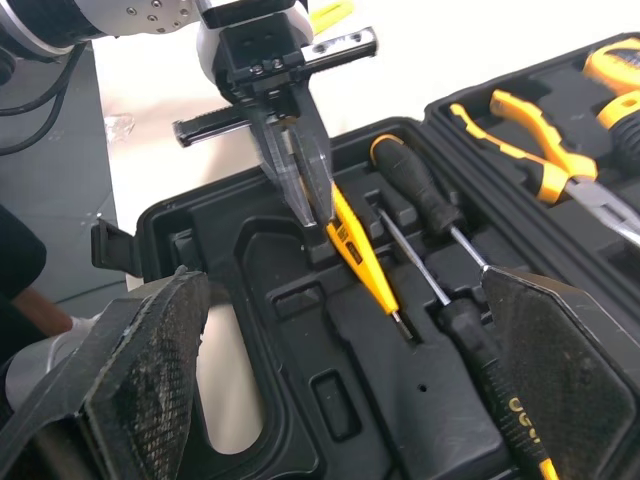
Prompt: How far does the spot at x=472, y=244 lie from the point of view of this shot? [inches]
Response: I'd say 8.1 in.

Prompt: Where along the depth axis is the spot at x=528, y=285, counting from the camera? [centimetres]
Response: 8.0 cm from the camera.

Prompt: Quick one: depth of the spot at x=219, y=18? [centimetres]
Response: That's 17.9 cm.

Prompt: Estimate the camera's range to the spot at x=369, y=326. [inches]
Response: Approximately 7.3 in.

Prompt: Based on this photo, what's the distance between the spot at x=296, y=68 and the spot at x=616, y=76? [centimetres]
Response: Looks like 21.8 cm.

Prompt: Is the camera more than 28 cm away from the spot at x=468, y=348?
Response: No.

